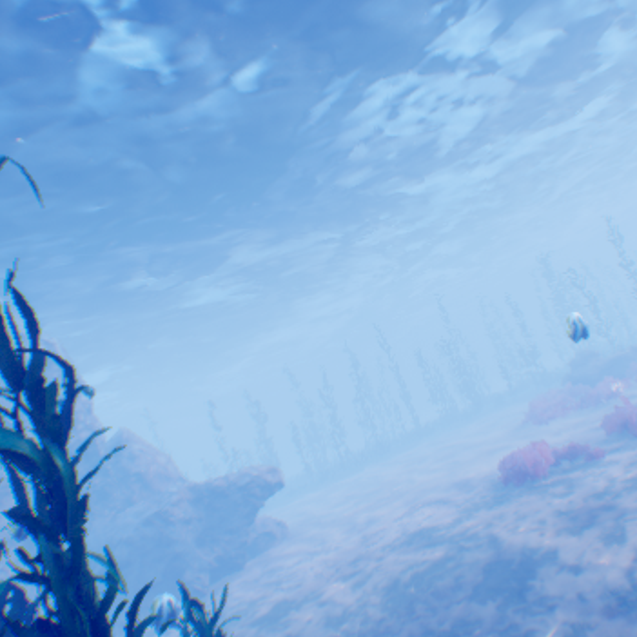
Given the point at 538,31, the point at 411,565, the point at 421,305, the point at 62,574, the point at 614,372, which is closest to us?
the point at 62,574

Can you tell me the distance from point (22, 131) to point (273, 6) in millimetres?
7071

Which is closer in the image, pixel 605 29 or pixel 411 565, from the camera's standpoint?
pixel 411 565

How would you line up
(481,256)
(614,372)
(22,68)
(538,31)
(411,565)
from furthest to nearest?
(481,256)
(614,372)
(538,31)
(22,68)
(411,565)

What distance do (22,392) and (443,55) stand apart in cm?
1786

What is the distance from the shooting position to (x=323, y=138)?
2125 cm

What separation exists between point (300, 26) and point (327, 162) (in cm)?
870

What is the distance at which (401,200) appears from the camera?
3139 cm

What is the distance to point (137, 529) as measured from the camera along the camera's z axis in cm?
1928

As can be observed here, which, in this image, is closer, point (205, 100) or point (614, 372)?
point (205, 100)

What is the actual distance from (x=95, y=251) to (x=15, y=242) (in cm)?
332

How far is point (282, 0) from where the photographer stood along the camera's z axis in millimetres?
13674

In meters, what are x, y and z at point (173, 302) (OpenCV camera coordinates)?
(-8.00, -1.07, 34.41)

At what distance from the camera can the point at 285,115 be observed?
18.8 metres

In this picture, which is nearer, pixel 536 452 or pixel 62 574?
pixel 62 574

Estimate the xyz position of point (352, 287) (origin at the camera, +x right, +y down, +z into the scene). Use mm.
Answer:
(3189, -2755, 49182)

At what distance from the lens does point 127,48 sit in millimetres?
13687

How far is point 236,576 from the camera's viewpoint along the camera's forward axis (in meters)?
18.4

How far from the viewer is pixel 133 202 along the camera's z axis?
69.2ft

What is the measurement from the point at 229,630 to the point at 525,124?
957 inches

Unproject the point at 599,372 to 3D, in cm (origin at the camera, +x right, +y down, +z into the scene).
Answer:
(1289, 245, 2522)

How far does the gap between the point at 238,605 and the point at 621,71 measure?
85.7ft

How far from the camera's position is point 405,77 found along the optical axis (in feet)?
62.0
